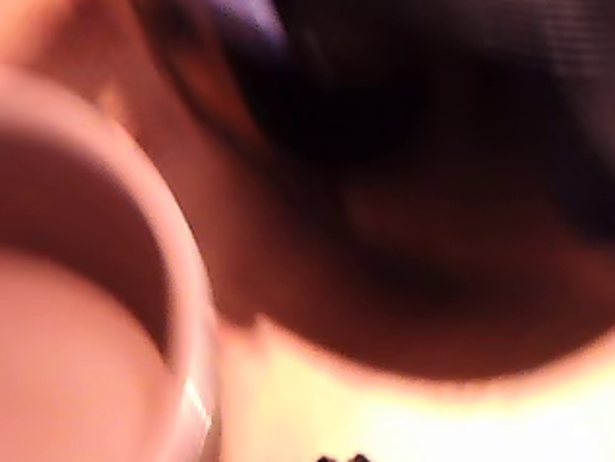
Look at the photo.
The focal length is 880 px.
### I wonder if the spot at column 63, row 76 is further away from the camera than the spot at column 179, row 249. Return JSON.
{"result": true}

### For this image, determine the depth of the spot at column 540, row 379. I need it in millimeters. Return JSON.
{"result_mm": 328}

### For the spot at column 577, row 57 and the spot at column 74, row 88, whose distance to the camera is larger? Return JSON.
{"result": "spot at column 74, row 88"}

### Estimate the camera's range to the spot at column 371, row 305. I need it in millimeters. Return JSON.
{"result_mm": 345}

